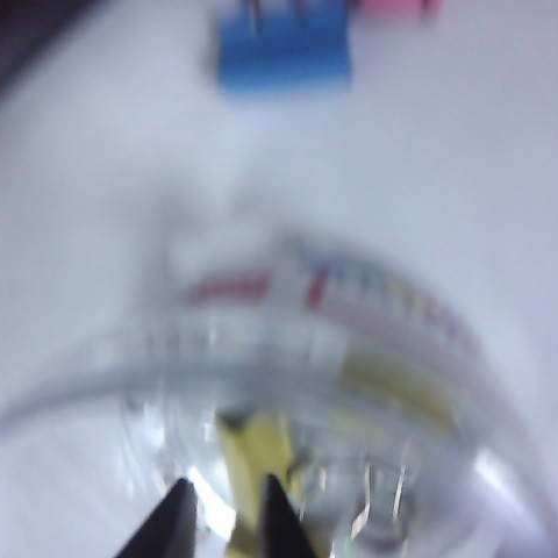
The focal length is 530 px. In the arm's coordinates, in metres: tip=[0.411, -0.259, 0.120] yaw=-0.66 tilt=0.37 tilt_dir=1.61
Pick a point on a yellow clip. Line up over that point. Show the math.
Yellow clip: at (249, 449)
Going straight down, the gripper lands at: (277, 409)
Offset right in the image ≈ -0.006 m
Offset up in the image ≈ -0.011 m
Image right, in the arm's axes = (cos(yaw), sin(yaw)) = (cos(-0.66), sin(-0.66)) = (0.790, -0.613)
Image up, in the arm's axes = (-sin(yaw), cos(yaw)) = (0.613, 0.790)
Move = offset right × image right + offset up × image up = -0.006 × (0.790, -0.613) + (-0.011) × (0.613, 0.790) = (-0.011, -0.005) m
Target = tip + move = (0.411, -0.259) + (-0.011, -0.005) = (0.400, -0.264) m
Length of the move = √((-0.011)² + (-0.005)²) = 0.012 m
Lined up to begin with (within 0.02 m)? 0.012 < 0.02, so yes
